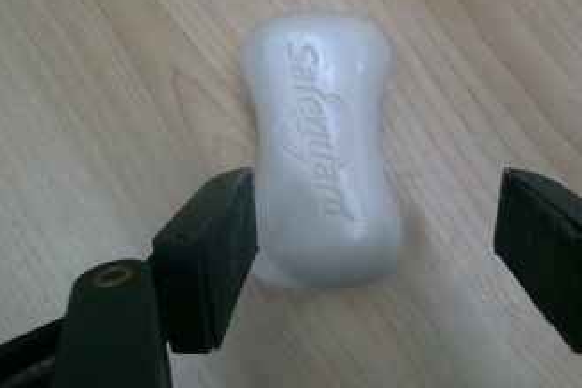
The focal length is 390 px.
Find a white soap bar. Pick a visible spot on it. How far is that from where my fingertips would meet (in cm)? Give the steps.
Where the fingertips would meet: at (377, 196), depth ≈ 11.2 cm
White soap bar: at (317, 54), depth ≈ 12.1 cm
Forward = object depth - fingertip depth = 12.1 - 11.2 = 0.9 cm
Right of the fingertips ≈ -1.8 cm
Down from the fingertips ≈ -4.4 cm
Total distance = √(forward² + right² + down²) = √(0.9² + (-1.8)² + (-4.4)²) = 4.8 cm
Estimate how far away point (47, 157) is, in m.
0.141
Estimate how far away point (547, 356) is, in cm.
13.9
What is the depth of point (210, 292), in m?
0.068
